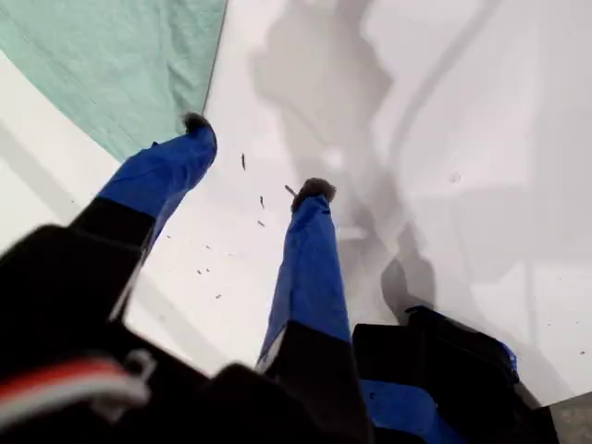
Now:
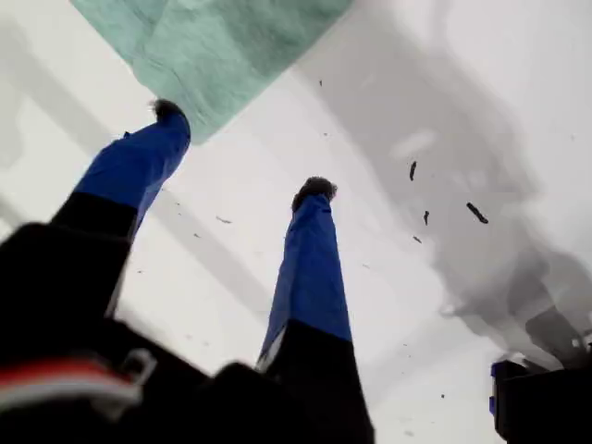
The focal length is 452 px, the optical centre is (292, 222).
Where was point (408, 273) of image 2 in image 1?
[261, 249]
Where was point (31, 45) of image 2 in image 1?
out of view
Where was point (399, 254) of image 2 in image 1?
[251, 232]
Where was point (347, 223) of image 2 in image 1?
[208, 207]
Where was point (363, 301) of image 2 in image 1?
[234, 284]
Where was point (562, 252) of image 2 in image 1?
[359, 210]
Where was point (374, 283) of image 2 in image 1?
[238, 264]
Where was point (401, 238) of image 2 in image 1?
[250, 215]
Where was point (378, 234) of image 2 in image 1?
[233, 214]
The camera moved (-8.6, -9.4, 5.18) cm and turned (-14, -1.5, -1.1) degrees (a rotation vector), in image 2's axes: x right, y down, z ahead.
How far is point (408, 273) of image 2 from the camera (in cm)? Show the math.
Match in image 1: (261, 249)
Lens distortion: small
Corrected for the turn = (261, 249) rotated by (14, 1.5, 1.1) degrees = (273, 137)
Disparity in y = 137 - 273 = -136 px
Pixels from centre = 137 - 222 = -85 px
Depth = (focal length * move down - pixels from centre * move ahead) / disparity = (452 * (-9.4) - (-85) * 5.18) / (-136) = (-4248.8 - (-440.3)) / (-136) = -3808.5 / (-136) = 28.0 cm
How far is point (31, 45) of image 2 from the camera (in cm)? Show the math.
Match in image 1: out of view, so can't triangulate
Depth by eye: about 27.3 cm
